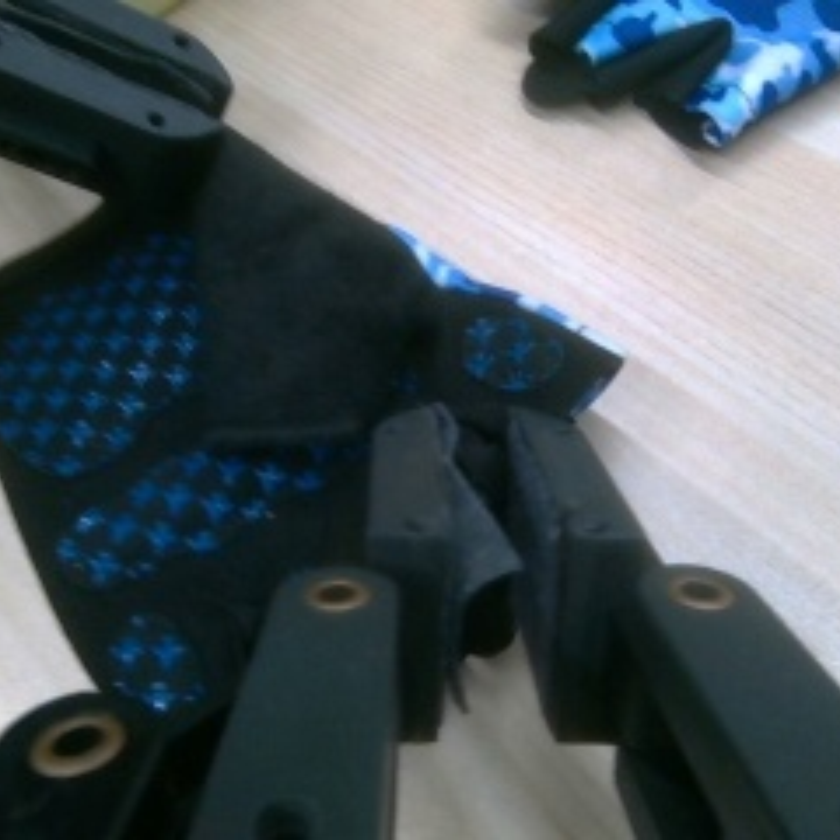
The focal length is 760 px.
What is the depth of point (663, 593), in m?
0.066
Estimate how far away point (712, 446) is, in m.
0.118
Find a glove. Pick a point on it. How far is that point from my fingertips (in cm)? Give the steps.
Where the fingertips would meet: at (461, 464), depth ≈ 11.2 cm
Glove: at (194, 348), depth ≈ 12.7 cm
Forward = object depth - fingertip depth = 12.7 - 11.2 = 1.5 cm
Right of the fingertips ≈ -4.3 cm
Down from the fingertips ≈ -1.8 cm
Total distance = sqrt(forward^2 + right^2 + down^2) = sqrt(1.5^2 + (-4.3)^2 + (-1.8)^2) = 4.9 cm
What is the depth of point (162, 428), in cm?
11.8
